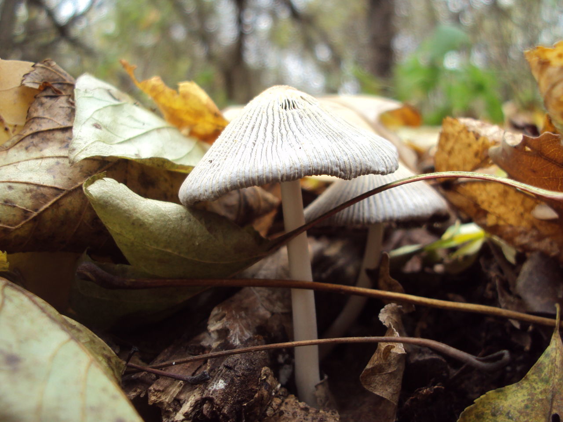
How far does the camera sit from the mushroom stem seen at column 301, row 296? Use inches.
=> I'd say 4.3 inches.
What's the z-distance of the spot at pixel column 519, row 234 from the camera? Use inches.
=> It's about 4.9 inches away.
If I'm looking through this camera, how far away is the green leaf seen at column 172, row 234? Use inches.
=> I'd estimate 4.0 inches.
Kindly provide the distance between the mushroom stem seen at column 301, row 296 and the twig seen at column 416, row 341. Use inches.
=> Best guess: 0.9 inches.
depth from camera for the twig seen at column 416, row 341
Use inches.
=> I'd say 3.9 inches.
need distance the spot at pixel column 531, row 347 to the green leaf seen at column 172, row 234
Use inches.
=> ~3.0 inches
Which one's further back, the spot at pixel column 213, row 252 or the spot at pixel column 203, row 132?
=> The spot at pixel column 203, row 132, it's more distant.
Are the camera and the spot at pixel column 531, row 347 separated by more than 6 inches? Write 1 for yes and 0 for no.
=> 0
